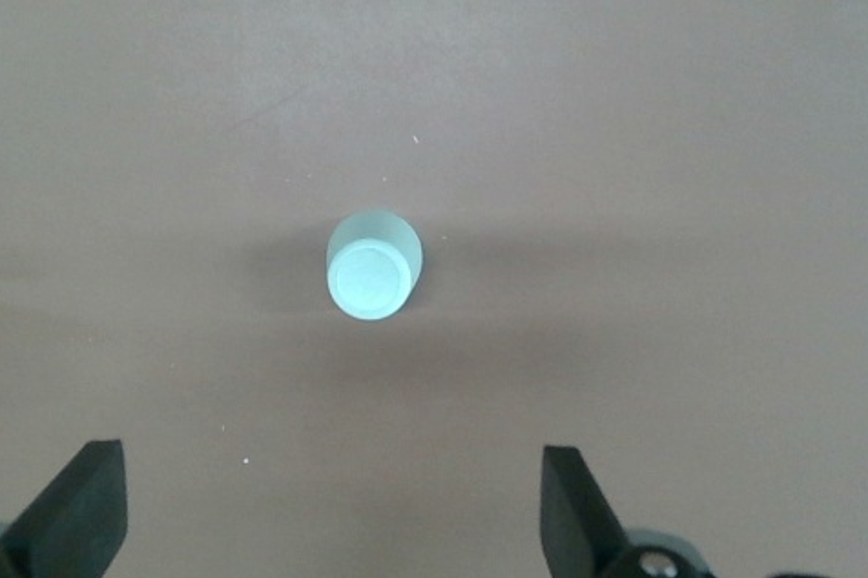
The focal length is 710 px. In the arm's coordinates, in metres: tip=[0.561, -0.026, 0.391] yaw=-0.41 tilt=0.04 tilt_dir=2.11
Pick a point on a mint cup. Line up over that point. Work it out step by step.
Mint cup: at (372, 267)
Where the gripper would land: (383, 252)
Offset right in the picture: about -0.006 m
Offset up in the picture: about -0.010 m
Picture right, in the arm's axes = (cos(yaw), sin(yaw)) = (cos(-0.41), sin(-0.41)) = (0.917, -0.399)
Picture up, in the arm's axes = (-sin(yaw), cos(yaw)) = (0.399, 0.917)
Move = offset right * picture right + offset up * picture up = -0.006 * (0.917, -0.399) + (-0.010) * (0.399, 0.917) = (-0.009, -0.007) m
New position = tip + move = (0.561, -0.026) + (-0.009, -0.007) = (0.552, -0.033) m
Length of the move = sqrt((-0.009)^2 + (-0.007)^2) = 0.011 m
Lined up before moving (within 0.02 m)? 0.011 < 0.02, so yes
